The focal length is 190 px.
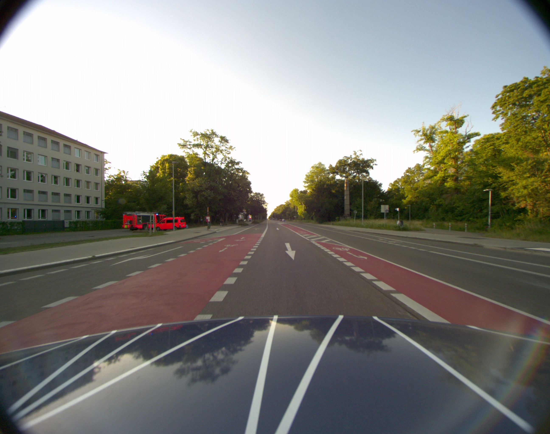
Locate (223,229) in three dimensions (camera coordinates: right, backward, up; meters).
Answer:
(-8.02, -29.63, -1.55)

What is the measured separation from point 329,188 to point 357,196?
759 cm

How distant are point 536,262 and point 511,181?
20079 millimetres

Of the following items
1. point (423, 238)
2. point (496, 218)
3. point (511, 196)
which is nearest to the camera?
point (423, 238)

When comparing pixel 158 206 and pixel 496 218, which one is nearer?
pixel 158 206

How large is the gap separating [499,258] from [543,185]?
16.3 meters

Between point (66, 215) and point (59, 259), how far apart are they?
1668 inches

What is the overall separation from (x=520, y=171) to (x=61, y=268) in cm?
3308

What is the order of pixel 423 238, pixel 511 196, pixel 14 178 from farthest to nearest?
pixel 14 178 > pixel 511 196 > pixel 423 238

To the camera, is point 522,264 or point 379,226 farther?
point 379,226

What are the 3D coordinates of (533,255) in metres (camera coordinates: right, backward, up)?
(11.66, -8.74, -1.66)

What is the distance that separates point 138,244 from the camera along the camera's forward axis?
1346 cm

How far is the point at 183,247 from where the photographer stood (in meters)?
12.6

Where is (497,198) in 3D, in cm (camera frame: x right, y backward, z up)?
(2439, -2130, 226)

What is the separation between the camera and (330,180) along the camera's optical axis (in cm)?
5631

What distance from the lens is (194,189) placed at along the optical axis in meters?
42.5

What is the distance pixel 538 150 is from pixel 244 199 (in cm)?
4673

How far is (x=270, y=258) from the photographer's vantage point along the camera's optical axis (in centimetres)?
823

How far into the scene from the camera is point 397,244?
12825 mm

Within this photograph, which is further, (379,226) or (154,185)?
(379,226)

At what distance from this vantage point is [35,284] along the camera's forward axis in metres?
5.69

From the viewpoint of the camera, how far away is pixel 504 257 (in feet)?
27.9

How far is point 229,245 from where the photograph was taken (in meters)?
12.7
